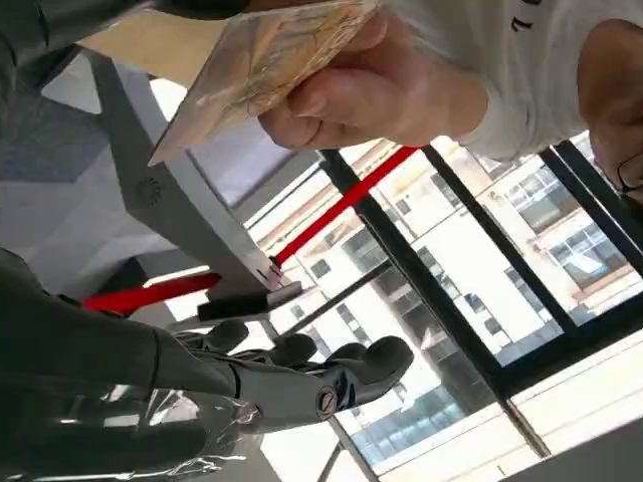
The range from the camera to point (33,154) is 5.0 ft.
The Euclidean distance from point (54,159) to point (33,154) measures 0.3 ft.
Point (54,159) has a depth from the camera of 5.3 ft.
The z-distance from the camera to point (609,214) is 9.0 ft.
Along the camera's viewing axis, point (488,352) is 10.0 ft out.
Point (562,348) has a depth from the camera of 9.2 ft.
